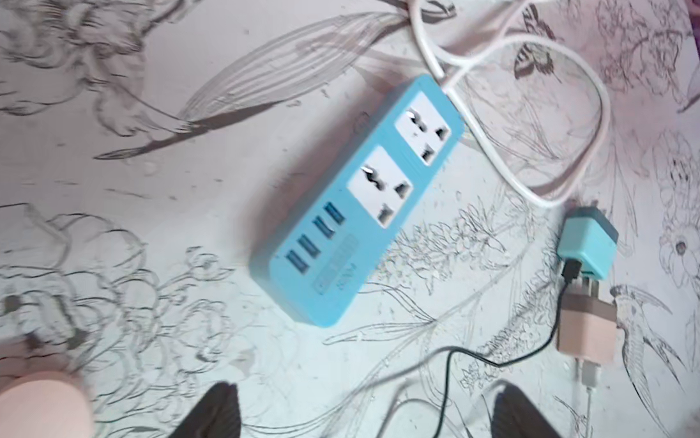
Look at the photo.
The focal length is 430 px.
From the lens, pixel (50, 9) is about twenty centimetres away.
Looking at pixel (292, 309) and pixel (627, 139), what sits nearer the lens is pixel (292, 309).
Measured from the camera, the farther of pixel (370, 119) and pixel (274, 233) is pixel (370, 119).
